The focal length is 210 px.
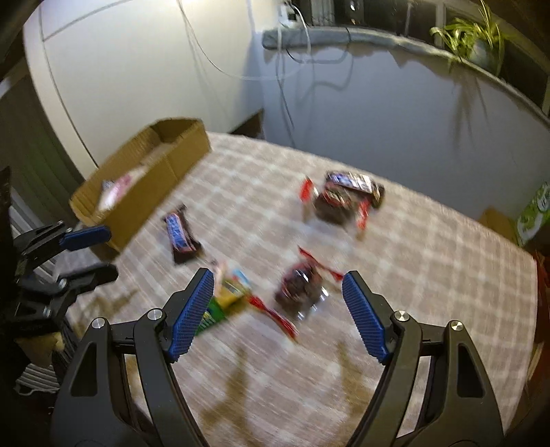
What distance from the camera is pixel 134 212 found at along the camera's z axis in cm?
25.3

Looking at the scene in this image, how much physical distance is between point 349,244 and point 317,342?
11.0 cm

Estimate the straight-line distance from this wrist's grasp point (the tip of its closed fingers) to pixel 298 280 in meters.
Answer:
0.051

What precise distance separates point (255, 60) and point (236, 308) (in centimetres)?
77.4

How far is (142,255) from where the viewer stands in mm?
239

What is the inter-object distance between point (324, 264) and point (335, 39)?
0.619 meters

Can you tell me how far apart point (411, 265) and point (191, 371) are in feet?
0.825

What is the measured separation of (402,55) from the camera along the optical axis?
37.2 cm

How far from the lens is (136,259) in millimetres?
235

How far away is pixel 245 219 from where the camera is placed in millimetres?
261

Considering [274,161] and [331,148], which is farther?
[331,148]

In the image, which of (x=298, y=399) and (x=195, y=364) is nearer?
(x=298, y=399)

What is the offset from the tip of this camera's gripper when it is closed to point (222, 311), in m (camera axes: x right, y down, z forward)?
(-0.051, 0.051, 0.050)

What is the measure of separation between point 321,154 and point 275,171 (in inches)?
21.82

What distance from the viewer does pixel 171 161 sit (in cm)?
29.0

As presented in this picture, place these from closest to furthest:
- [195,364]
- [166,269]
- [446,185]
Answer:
[195,364] → [166,269] → [446,185]

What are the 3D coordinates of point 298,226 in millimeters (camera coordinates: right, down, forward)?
(27, 11, 246)

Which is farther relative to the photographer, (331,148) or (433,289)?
(331,148)

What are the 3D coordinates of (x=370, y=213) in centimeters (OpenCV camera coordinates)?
(11.7, -0.4, 24.4)

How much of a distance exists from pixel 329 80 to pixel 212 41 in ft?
1.247

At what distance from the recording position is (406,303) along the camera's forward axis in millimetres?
171

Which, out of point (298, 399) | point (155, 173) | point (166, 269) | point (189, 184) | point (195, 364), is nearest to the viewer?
point (298, 399)

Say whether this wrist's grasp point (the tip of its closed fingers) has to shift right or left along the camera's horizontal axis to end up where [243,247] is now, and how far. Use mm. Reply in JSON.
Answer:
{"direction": "left", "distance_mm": 37}

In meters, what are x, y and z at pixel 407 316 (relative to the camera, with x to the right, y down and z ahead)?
(0.055, 0.042, 0.069)

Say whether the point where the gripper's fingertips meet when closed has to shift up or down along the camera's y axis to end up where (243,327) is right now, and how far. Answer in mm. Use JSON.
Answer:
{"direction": "down", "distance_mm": 67}

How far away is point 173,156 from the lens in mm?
290

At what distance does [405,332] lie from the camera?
60 millimetres
